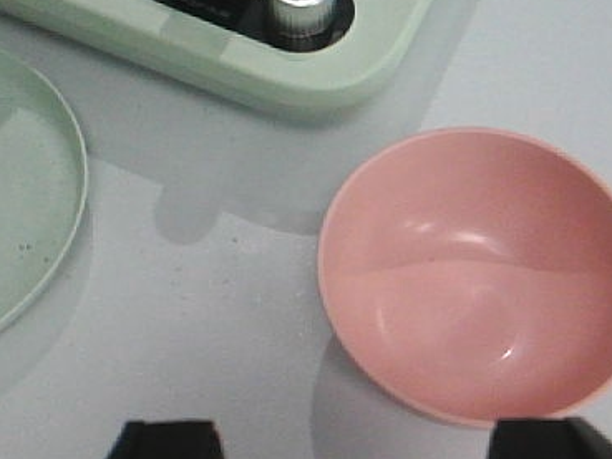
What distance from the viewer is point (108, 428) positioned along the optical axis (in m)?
0.35

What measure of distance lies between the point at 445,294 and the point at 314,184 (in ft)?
0.29

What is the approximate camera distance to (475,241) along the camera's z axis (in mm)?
380

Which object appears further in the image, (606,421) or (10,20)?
(10,20)

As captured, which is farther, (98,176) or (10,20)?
(10,20)

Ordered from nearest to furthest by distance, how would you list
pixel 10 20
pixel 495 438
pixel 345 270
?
pixel 495 438 → pixel 345 270 → pixel 10 20

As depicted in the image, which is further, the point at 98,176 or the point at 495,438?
the point at 98,176

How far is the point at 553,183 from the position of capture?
14.43 inches

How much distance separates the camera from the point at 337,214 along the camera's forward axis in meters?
0.34

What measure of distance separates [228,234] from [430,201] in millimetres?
99

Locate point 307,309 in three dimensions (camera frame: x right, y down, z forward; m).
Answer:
(0.001, 0.037, 0.382)

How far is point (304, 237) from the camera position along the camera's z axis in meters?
0.40

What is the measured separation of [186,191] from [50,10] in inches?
4.16

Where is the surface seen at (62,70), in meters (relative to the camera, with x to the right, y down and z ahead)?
(-0.128, -0.084, 0.442)

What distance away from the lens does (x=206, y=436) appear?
107 millimetres

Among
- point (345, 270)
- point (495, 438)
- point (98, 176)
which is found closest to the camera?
point (495, 438)

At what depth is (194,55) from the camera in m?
0.38

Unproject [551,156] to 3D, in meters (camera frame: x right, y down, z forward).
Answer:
(0.108, -0.032, 0.357)

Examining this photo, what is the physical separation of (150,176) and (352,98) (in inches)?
4.32

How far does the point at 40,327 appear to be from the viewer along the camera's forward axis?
1.222 feet

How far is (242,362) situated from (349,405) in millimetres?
52

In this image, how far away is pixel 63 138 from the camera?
16.11 inches

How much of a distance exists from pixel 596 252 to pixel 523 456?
280mm
